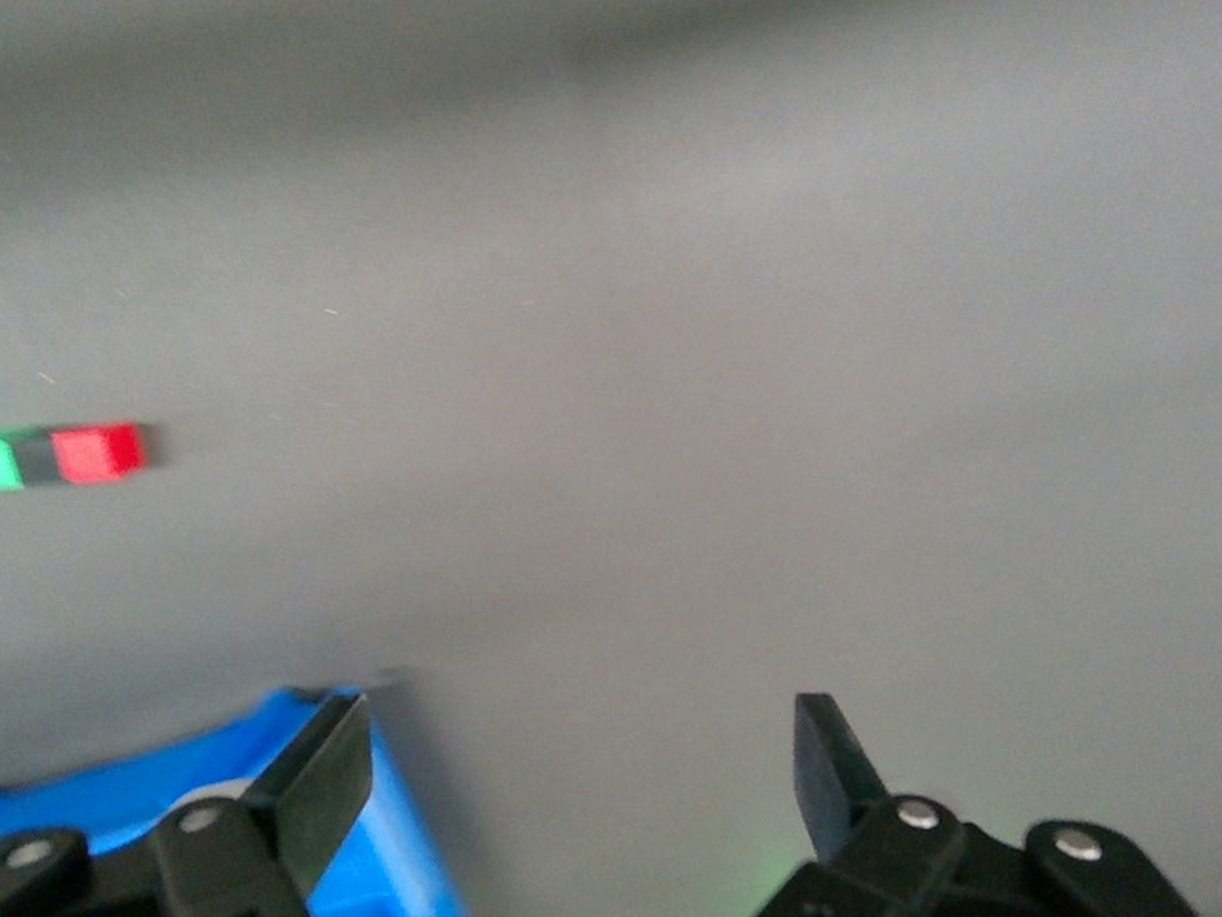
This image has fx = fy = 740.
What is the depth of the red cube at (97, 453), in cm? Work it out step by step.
Real span ≈ 4.0 cm
Edge pixels: (95, 427), (101, 482)
Apparent span = √((101 − 95)² + (482 − 427)²) = 55 px
Distance from the camera = focal length × real span ÷ apparent span = 740 × 4.0 ÷ 55 = 53.8 cm
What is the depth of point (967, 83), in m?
0.522
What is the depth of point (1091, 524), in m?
0.624
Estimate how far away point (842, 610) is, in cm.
63.2
